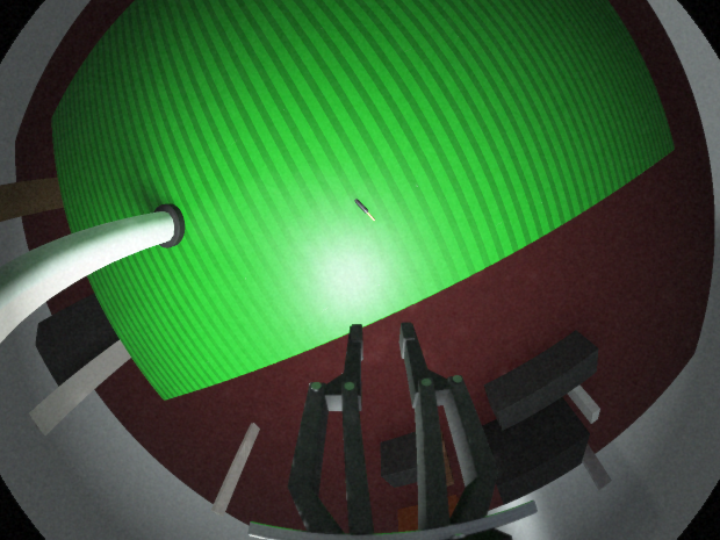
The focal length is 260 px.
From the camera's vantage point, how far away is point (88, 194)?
1.342ft

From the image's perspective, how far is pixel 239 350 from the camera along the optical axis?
1.638 ft

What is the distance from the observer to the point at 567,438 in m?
1.099

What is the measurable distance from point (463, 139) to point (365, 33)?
0.261m

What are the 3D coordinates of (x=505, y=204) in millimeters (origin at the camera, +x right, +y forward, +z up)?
(255, 393, 114)

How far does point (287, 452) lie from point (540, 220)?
2453 mm

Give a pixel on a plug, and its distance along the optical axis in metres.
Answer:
[364,208], 0.400 metres

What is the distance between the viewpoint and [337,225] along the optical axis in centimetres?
41.8

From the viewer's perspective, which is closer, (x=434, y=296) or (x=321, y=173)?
(x=321, y=173)

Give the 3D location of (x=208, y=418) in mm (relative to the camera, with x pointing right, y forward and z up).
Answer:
(-1376, 1795, -1349)

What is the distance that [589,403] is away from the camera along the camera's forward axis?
3.420 ft

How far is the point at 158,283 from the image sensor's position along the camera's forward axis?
0.467m

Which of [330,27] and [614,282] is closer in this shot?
[330,27]

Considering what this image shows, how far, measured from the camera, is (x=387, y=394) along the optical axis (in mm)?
1572

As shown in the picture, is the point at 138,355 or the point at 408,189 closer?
the point at 408,189

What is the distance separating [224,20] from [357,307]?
2.167 feet

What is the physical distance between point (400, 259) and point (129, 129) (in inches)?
26.82

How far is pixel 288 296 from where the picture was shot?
0.457m
